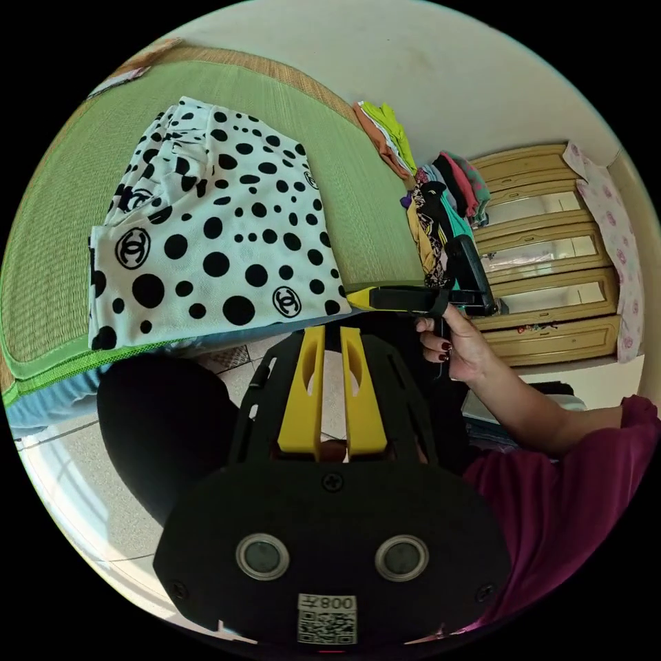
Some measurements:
nearer the camera, point x=266, y=272 or point x=404, y=264:
point x=266, y=272
depth to point x=366, y=178 (centimeters):
53.9
estimated depth of point x=258, y=293 (centimeters):
21.4
depth reading for point x=376, y=170 (centimeters):
63.0
